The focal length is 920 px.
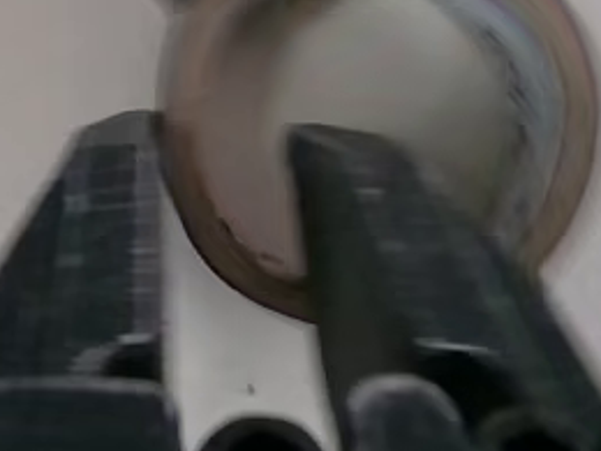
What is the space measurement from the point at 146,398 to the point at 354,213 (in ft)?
0.111

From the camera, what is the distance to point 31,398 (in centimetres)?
6.3

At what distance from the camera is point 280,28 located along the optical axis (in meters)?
0.116

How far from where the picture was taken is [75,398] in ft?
0.207

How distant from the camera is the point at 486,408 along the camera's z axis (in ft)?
0.242

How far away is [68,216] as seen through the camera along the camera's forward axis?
0.081 m

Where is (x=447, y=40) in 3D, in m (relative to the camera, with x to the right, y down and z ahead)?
(0.018, -0.023, 0.118)

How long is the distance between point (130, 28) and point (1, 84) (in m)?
0.018

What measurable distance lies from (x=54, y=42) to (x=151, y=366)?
0.060 metres

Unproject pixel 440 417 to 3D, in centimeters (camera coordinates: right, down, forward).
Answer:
(0.9, 1.3, 6.5)

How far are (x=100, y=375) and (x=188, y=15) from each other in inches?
2.27

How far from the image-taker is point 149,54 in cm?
11.4

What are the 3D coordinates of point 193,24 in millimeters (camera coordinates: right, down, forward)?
(-13, -25, 112)

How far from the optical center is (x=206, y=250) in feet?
0.370

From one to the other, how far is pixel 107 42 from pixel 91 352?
0.190 feet

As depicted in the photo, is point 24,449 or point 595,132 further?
point 595,132

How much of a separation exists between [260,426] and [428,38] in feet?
0.213

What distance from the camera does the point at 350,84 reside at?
117mm

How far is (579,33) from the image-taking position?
0.371ft
